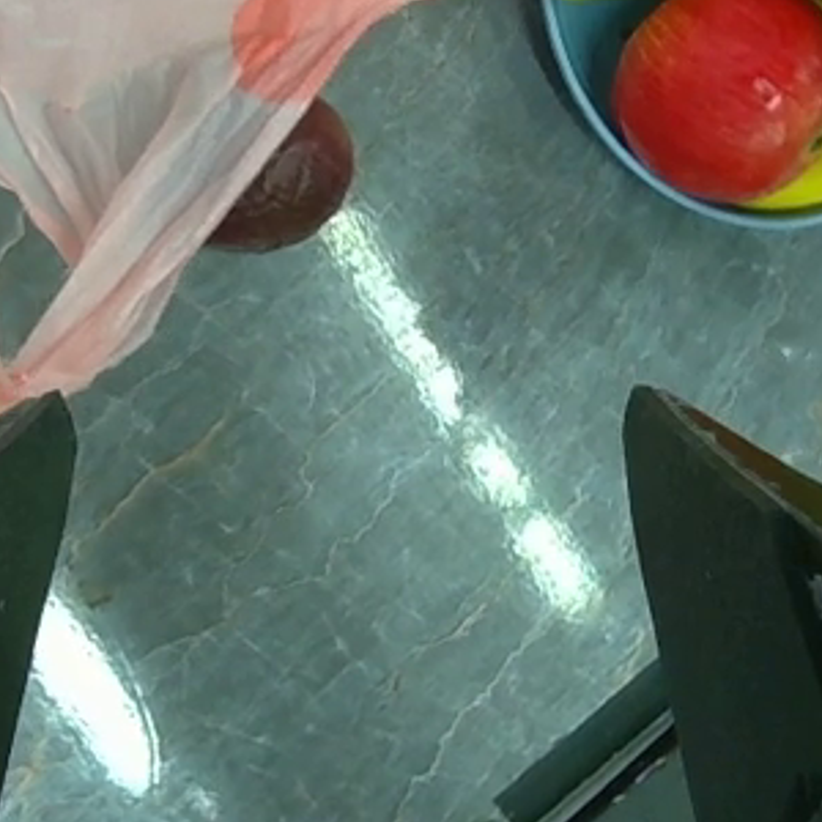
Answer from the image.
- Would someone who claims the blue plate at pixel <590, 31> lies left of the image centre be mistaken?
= yes
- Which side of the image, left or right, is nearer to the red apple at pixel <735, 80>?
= right
